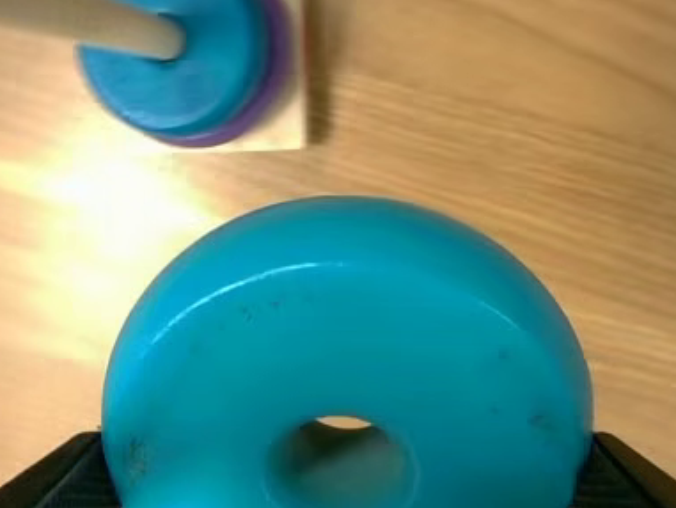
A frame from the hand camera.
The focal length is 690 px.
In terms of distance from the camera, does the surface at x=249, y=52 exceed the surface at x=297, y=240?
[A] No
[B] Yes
B
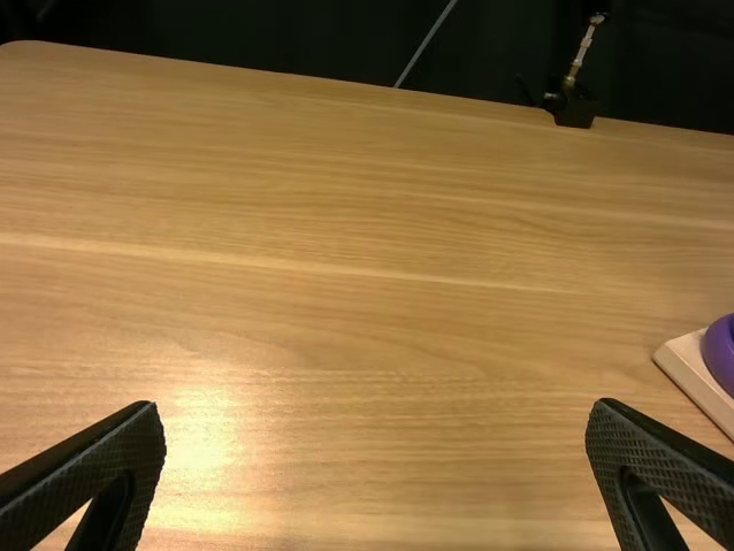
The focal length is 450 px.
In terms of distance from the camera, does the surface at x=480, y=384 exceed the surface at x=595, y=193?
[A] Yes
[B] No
B
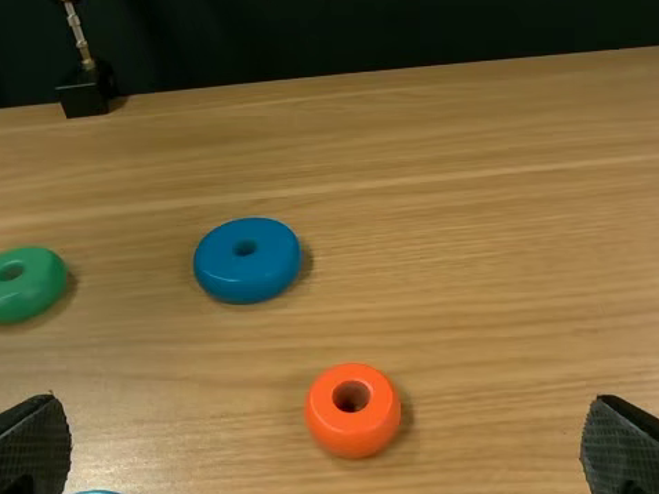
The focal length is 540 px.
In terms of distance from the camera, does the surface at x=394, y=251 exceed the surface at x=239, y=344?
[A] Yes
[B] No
A
